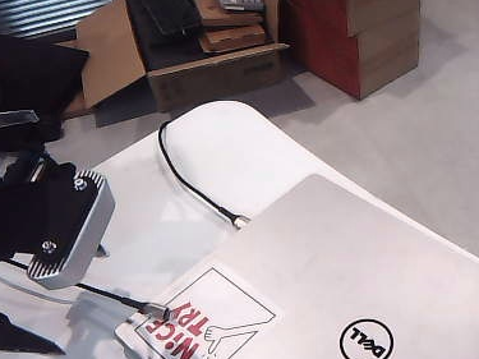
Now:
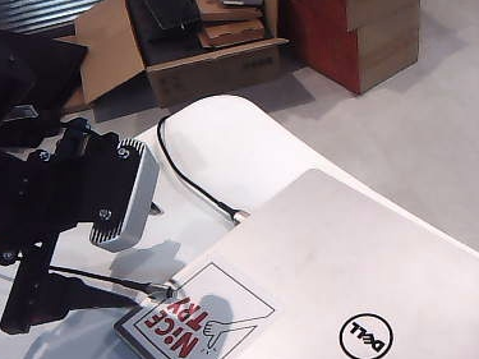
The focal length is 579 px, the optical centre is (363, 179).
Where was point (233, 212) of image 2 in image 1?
[233, 218]
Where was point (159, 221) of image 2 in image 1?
[159, 227]
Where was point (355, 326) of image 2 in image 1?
[356, 331]
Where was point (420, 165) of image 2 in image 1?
[421, 170]
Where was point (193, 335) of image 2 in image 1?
[194, 340]
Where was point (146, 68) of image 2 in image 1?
[147, 73]
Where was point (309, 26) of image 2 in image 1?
[310, 31]
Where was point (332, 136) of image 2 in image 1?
[333, 140]
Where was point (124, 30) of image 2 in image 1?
[125, 35]
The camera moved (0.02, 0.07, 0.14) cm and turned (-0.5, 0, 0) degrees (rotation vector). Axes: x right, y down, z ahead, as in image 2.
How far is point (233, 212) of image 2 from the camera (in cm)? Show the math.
Match in image 1: (233, 218)
Lens distortion: small
With the camera's turn undone = (233, 218) rotated by (0.5, 0, 0) degrees = (233, 213)
Disparity in y = 213 − 212 = 1 px, too small to triangulate
Estimated depth ≈ 54.2 cm
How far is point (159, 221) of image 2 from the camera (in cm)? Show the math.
Match in image 1: (159, 227)
Lens distortion: small
With the camera's turn undone = (159, 227) rotated by (0.5, 0, 0) degrees = (159, 222)
Disparity in y = 222 − 221 = 1 px, too small to triangulate
Estimated depth ≈ 55.4 cm
